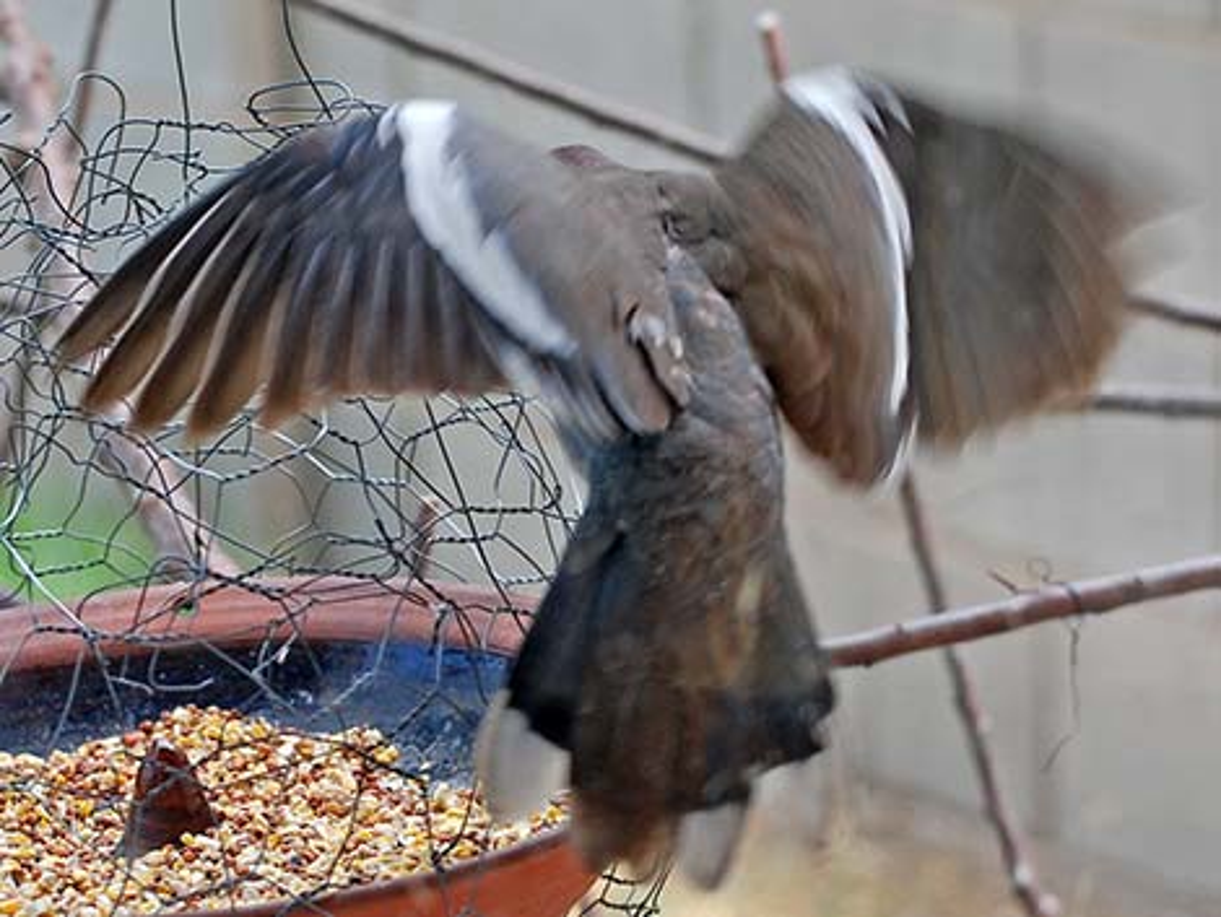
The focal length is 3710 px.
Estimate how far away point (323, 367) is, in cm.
132.4
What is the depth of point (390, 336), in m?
1.32
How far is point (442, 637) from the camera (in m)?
1.47
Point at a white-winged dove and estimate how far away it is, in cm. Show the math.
Position in the image: (645, 383)
Endpoints: (61, 344), (1082, 383)
Span in the image = sqrt((1082 - 61)^2 + (383 - 344)^2) = 1022 px
Actual span ≈ 38.0 cm
Depth = focal length * actual span / span in the image = 3710 * 38.0 / 1022 = 137.9 cm
